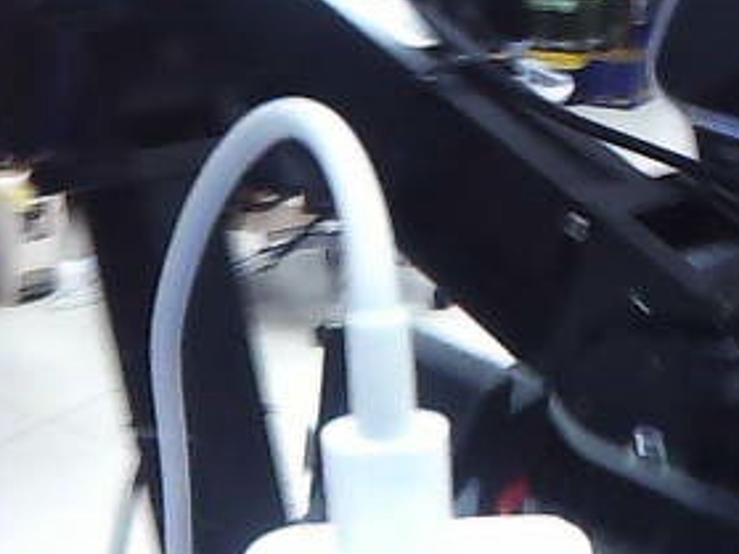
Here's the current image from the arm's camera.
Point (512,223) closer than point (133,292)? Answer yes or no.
yes
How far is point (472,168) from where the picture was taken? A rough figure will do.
The camera depth at point (472,168) is 30 cm.
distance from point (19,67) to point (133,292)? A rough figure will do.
Measured point to point, point (19,67) and point (133,292) are 8 cm apart.
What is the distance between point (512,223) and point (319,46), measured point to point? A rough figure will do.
The 3D distance between point (512,223) and point (319,46) comes to 8 cm.
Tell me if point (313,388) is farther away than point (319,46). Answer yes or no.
yes
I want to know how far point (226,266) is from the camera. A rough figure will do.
In this image, the depth of point (226,266) is roughly 43 cm.
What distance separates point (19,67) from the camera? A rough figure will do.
Point (19,67) is at a depth of 39 cm.
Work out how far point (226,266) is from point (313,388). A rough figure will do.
The 3D distance between point (226,266) and point (313,388) comes to 225 cm.
